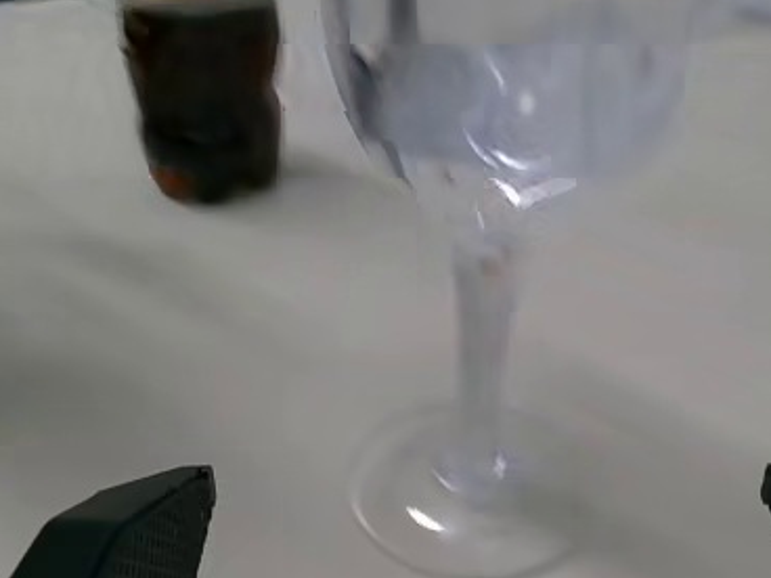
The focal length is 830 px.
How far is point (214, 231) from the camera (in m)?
0.355
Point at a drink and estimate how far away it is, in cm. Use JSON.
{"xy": [200, 47], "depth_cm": 32.2}
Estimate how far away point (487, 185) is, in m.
0.156
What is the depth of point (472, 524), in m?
0.225
